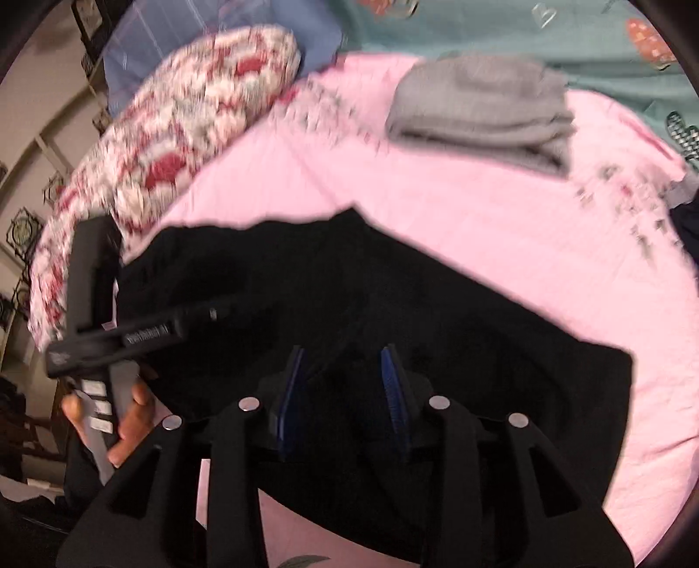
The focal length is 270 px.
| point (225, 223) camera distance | 32.0 cm |
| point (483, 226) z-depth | 23.2 cm |
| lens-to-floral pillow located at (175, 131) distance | 34.8 cm |
